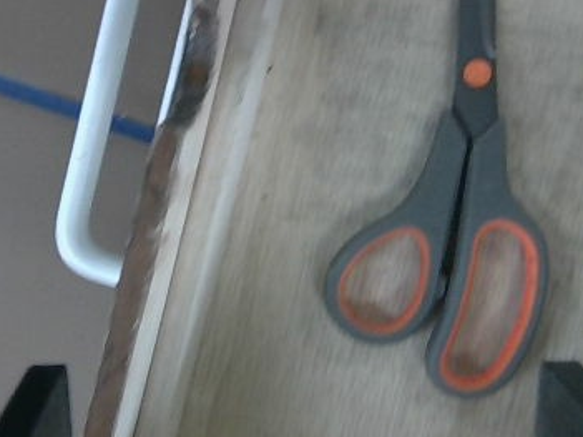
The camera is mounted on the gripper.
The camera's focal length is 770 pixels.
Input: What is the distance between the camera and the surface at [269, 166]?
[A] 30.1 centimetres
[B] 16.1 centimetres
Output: A
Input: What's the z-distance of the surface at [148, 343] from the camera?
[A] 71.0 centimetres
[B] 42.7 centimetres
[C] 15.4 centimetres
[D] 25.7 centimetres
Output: D
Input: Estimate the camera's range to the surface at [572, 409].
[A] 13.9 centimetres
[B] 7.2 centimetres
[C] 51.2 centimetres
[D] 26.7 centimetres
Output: A
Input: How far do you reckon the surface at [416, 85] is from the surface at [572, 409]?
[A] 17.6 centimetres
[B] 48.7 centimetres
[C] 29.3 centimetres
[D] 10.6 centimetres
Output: A
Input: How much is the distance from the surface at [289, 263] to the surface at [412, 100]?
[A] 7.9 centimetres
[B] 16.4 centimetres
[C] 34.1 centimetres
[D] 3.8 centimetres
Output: A
